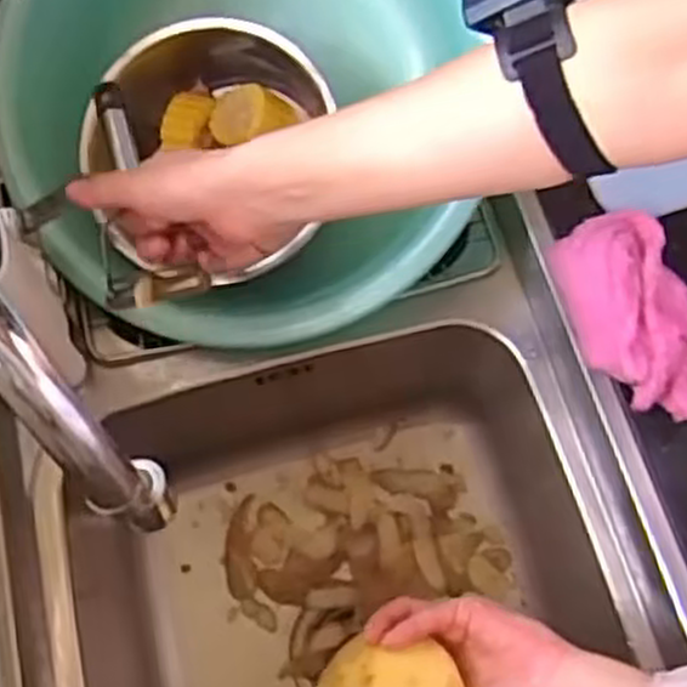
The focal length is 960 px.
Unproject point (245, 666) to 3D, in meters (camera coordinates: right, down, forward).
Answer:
(-0.081, 0.263, 0.817)

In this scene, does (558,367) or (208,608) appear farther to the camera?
(208,608)

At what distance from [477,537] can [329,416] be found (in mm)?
162

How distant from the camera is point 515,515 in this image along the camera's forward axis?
2.770ft

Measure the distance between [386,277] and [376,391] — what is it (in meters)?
0.21

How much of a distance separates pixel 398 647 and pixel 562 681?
0.09 m

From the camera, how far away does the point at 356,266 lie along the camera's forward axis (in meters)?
0.68

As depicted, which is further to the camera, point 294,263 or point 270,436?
point 270,436

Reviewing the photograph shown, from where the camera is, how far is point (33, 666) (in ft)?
2.04

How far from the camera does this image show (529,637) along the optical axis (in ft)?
1.80

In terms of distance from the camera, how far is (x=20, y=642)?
621mm

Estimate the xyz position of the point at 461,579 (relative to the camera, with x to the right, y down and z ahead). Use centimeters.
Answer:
(9.9, 19.5, 83.1)

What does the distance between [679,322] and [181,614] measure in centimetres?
47.4

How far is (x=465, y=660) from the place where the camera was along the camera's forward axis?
1.900ft

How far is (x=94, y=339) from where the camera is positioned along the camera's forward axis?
0.72 metres

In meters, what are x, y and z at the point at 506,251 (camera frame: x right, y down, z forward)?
(0.118, -0.067, 0.695)

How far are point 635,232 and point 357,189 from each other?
227mm

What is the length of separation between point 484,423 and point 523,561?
0.12 meters

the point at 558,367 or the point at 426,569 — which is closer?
the point at 558,367

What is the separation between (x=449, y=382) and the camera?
0.86m

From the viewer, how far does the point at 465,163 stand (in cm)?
47.5
